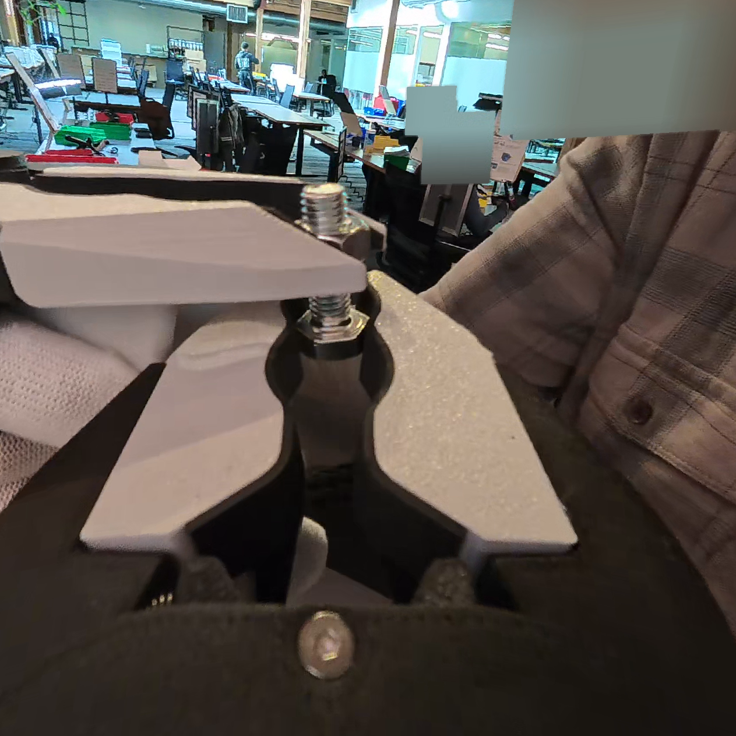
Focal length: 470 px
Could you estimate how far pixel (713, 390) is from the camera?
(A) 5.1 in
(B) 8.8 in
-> B
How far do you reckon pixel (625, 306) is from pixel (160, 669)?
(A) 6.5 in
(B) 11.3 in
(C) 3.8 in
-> B
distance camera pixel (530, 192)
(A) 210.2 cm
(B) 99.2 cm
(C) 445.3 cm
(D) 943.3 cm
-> C
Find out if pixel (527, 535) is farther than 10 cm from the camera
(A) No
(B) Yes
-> A
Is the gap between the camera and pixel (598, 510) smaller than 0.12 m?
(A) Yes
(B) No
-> A
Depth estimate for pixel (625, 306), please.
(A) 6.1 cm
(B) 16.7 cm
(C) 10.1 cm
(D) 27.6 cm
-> D
